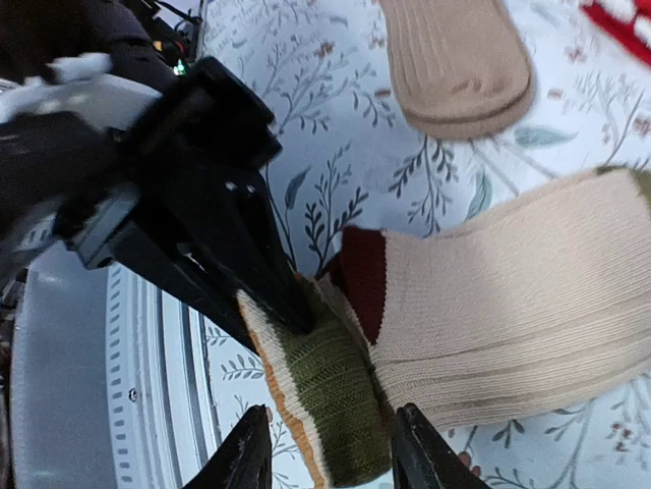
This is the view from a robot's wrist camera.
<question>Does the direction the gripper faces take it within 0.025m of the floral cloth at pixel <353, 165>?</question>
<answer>no</answer>
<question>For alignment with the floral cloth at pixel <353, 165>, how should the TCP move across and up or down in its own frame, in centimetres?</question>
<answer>1.4cm right, then 4.6cm up</answer>
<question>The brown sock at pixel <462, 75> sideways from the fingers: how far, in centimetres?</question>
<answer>7.0cm right</answer>
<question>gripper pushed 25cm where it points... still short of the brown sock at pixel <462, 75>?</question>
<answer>no</answer>
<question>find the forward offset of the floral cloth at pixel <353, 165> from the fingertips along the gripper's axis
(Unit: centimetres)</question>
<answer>roughly 12.3cm</answer>
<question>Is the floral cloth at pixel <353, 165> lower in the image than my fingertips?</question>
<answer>no</answer>
